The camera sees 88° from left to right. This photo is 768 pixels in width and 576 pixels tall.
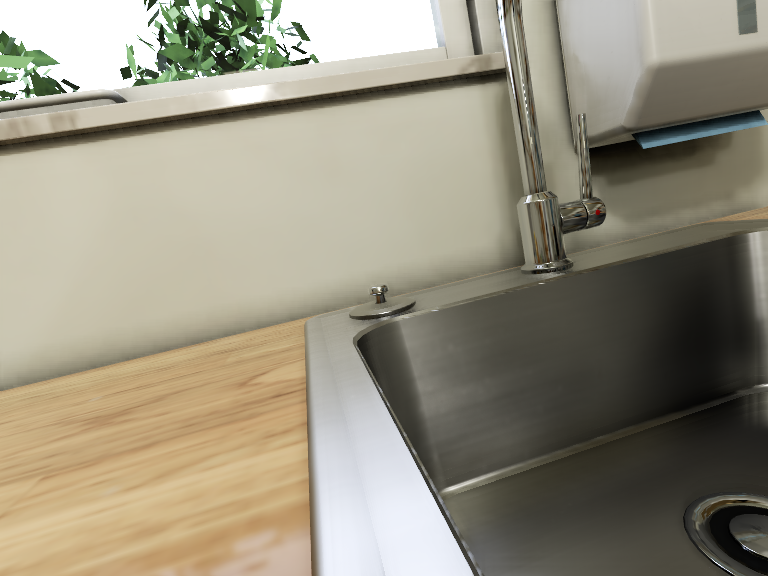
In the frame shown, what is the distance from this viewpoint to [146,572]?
114 millimetres

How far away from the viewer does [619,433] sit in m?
0.40

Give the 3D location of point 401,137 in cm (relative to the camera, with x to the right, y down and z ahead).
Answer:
(2.1, -18.1, 47.6)

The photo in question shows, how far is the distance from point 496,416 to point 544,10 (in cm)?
49.3

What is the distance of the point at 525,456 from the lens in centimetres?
38.6

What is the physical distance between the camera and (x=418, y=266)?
497mm

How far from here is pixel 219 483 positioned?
0.15 meters

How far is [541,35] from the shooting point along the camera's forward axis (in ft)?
1.63

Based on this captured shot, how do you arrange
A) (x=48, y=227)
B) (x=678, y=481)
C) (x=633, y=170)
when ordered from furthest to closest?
(x=633, y=170) > (x=48, y=227) > (x=678, y=481)

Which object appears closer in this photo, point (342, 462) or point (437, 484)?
point (342, 462)

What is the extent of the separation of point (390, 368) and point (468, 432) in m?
0.10

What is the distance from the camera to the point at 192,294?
447mm

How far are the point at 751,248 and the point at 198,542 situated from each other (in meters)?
0.55

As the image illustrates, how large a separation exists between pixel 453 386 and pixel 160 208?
36.1cm

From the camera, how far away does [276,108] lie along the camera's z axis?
445mm

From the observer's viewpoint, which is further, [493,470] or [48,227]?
[48,227]

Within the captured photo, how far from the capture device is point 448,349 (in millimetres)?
367

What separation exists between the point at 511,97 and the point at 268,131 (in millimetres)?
265

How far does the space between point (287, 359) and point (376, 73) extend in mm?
340

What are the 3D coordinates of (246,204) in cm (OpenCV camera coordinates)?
(-15.6, -9.4, 44.9)

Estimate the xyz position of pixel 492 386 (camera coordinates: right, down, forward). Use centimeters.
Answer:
(10.3, 9.4, 37.7)

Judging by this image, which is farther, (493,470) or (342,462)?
(493,470)

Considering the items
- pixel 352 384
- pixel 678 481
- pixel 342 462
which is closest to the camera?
pixel 342 462
